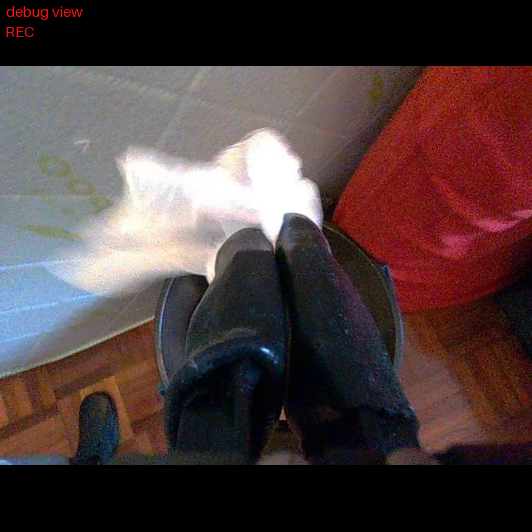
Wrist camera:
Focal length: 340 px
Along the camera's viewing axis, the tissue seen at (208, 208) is 95 mm out.
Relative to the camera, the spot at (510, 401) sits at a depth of 665 mm.
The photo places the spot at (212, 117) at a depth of 232 mm.
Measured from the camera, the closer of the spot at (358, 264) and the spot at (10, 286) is the spot at (10, 286).
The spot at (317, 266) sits 67 mm from the camera.
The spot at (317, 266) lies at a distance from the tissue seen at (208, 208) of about 42 mm.
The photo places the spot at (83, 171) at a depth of 223 mm.
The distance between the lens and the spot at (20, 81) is 155 mm.
